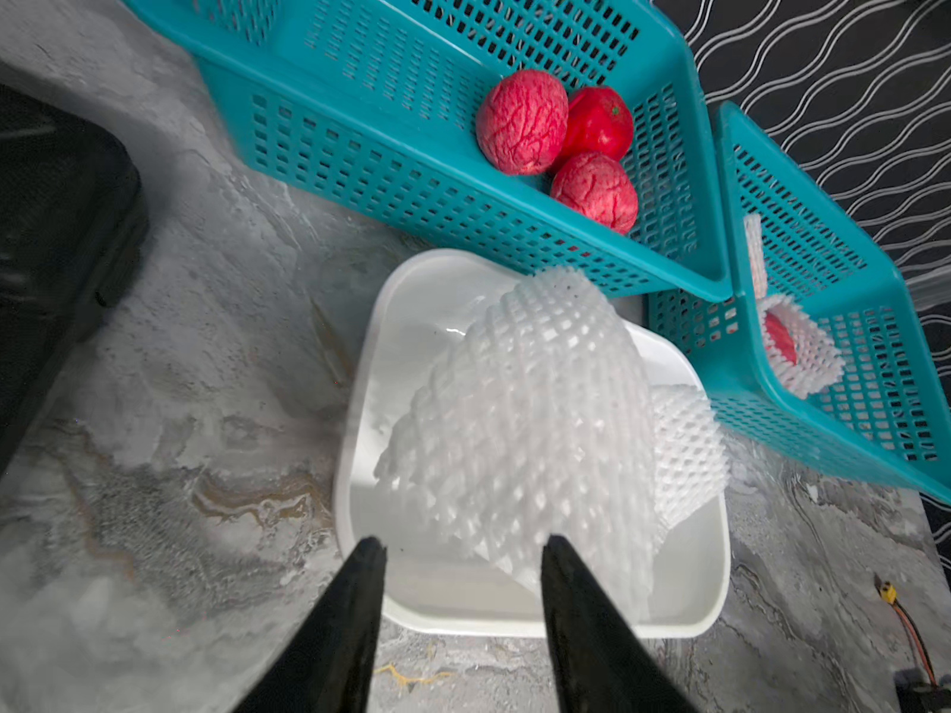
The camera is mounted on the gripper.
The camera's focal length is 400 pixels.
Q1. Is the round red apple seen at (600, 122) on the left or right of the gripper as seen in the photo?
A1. My answer: right.

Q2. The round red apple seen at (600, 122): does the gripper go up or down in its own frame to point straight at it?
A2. It's up.

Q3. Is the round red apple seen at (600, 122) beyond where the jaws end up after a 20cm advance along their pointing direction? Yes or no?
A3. Yes.

